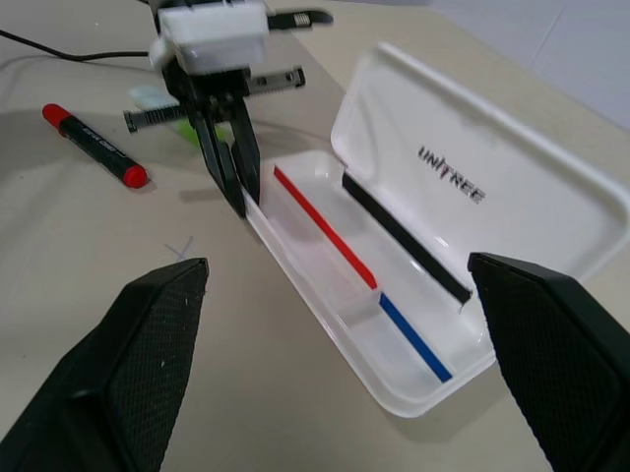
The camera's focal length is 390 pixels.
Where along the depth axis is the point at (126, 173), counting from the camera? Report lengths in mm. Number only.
278

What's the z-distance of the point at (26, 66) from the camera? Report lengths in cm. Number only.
35.8

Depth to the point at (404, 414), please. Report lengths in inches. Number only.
7.6

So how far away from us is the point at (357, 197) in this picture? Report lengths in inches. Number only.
12.6

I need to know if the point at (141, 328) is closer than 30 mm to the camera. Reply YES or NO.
NO

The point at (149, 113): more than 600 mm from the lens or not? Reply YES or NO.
NO

